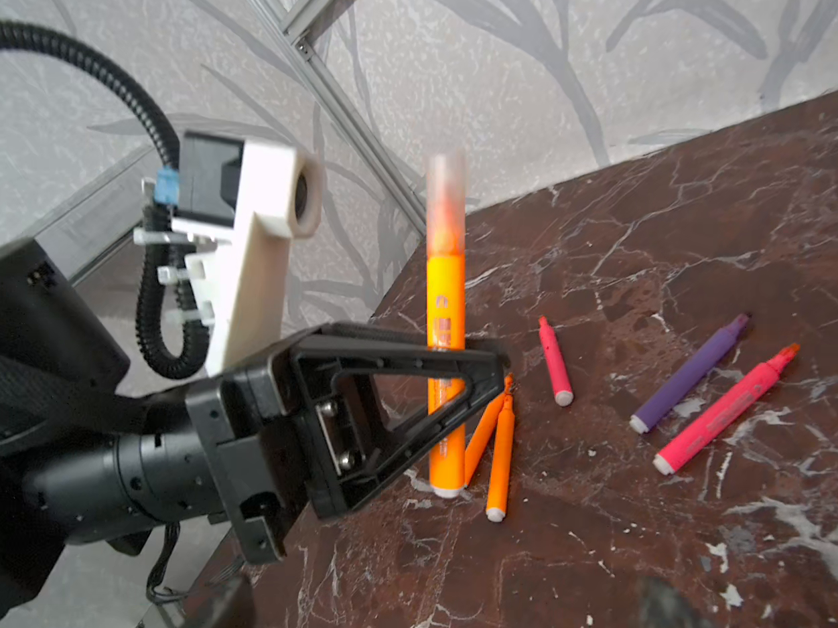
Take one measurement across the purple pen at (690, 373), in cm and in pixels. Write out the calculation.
Real size ≈ 12.1 cm
Opposite edges: (634, 430), (748, 316)
Size in the image = sqrt((748 - 634)^2 + (430 - 316)^2) = 161 px
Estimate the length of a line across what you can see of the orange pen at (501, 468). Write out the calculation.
Real size ≈ 11.8 cm
Opposite edges: (494, 521), (511, 394)
Size in the image = sqrt((511 - 494)^2 + (521 - 394)^2) = 128 px
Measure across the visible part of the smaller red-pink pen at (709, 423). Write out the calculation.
Real size ≈ 12.4 cm
Opposite edges: (658, 470), (797, 345)
Size in the image = sqrt((797 - 658)^2 + (470 - 345)^2) = 187 px
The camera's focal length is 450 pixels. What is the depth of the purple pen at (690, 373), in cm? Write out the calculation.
Depth = focal length * real size / size in the image = 450 * 12.1 / 161 = 33.8 cm
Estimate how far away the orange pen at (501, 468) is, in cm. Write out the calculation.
Depth = focal length * real size / size in the image = 450 * 11.8 / 128 = 41.5 cm
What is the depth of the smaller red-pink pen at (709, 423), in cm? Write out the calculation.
Depth = focal length * real size / size in the image = 450 * 12.4 / 187 = 29.8 cm
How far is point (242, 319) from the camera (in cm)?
17.5
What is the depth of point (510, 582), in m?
0.335
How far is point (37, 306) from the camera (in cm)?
16.5
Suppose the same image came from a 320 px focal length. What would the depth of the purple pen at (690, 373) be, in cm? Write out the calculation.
Depth = focal length * real size / size in the image = 320 * 12.1 / 161 = 24.0 cm
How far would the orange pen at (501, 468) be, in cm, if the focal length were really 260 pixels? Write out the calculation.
Depth = focal length * real size / size in the image = 260 * 11.8 / 128 = 24.0 cm
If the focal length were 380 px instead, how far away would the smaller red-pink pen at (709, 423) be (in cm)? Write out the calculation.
Depth = focal length * real size / size in the image = 380 * 12.4 / 187 = 25.2 cm
